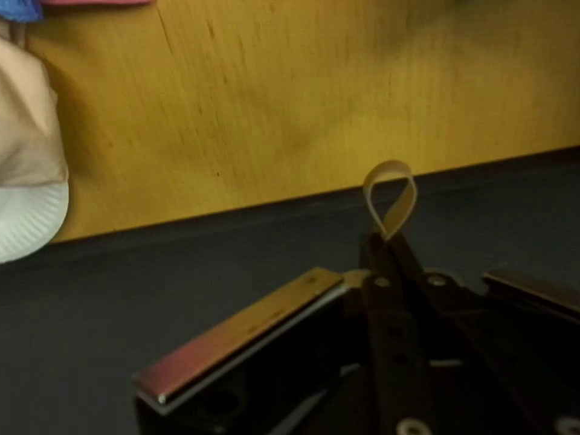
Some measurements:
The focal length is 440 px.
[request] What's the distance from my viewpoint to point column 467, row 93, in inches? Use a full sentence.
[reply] Point column 467, row 93 has a depth from the camera of 13.7 inches.
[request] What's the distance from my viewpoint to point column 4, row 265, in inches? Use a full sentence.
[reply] Point column 4, row 265 has a depth from the camera of 18.3 inches.
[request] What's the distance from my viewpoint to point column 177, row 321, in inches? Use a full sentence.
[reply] Point column 177, row 321 has a depth from the camera of 16.1 inches.
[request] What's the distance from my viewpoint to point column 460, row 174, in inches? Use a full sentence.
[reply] Point column 460, row 174 has a depth from the camera of 16.3 inches.
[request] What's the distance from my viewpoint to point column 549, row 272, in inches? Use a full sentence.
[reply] Point column 549, row 272 has a depth from the camera of 14.7 inches.
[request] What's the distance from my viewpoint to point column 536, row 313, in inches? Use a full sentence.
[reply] Point column 536, row 313 has a depth from the camera of 4.4 inches.
